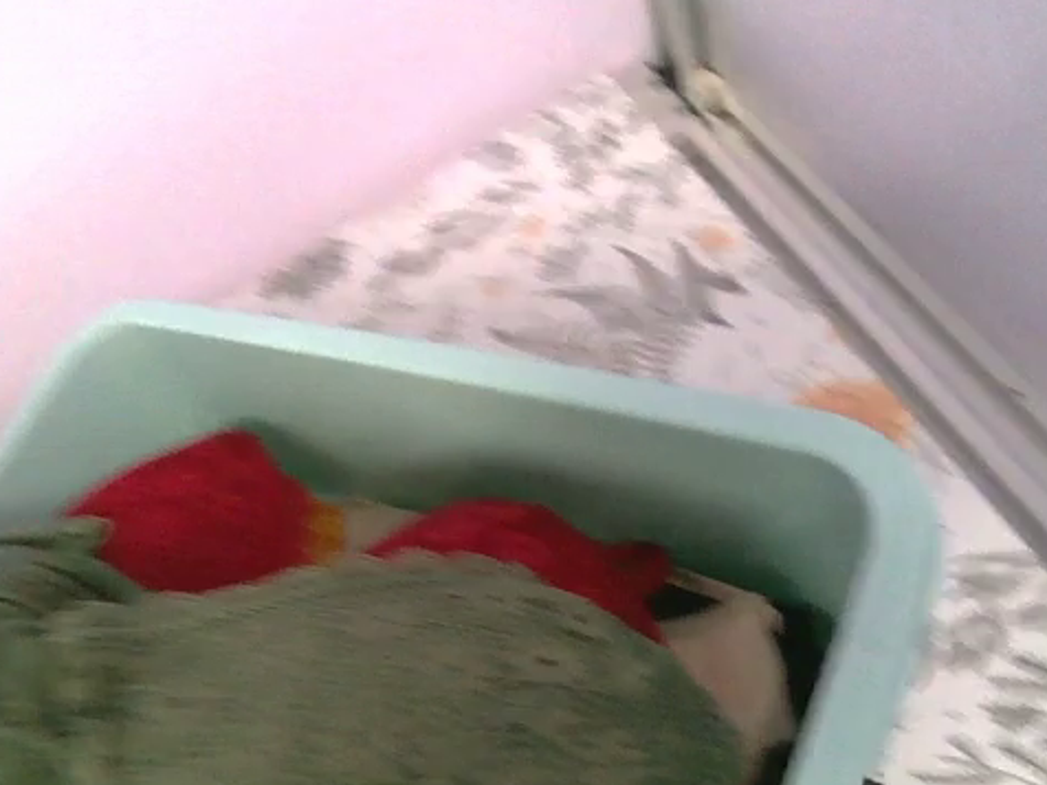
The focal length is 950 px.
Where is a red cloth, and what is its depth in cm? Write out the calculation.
Pixel: (511, 531)
Edges: (418, 518), (656, 589)
Size in pixels = sqrt((656 - 418)^2 + (589 - 518)^2) = 248 px
Physical size ≈ 6.7 cm
Depth = focal length * physical size / size in pixels = 950 * 6.7 / 248 = 25.7 cm
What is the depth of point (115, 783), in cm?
18.3
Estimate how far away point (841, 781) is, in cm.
17.6
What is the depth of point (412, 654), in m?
0.194
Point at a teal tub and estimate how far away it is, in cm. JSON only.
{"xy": [784, 502], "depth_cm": 22.7}
